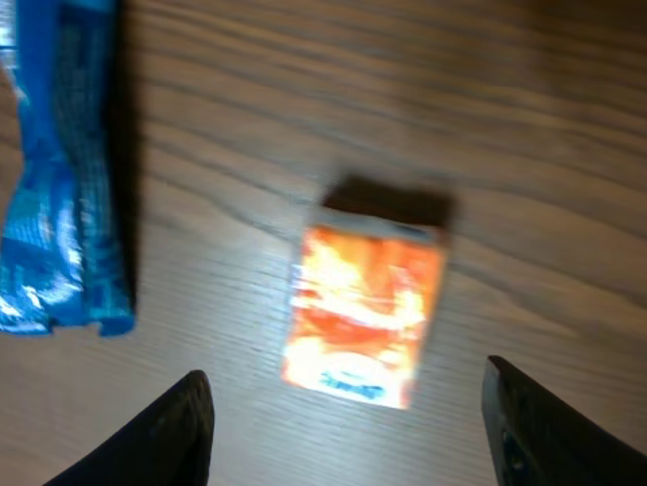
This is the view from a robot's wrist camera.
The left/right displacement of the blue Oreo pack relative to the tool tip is 11.7 centimetres left.
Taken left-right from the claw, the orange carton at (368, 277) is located 1.2 centimetres right.
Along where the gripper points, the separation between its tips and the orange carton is 6.8 centimetres.
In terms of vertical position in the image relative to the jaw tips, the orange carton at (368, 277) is further up.
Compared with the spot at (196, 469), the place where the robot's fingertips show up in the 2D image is higher.
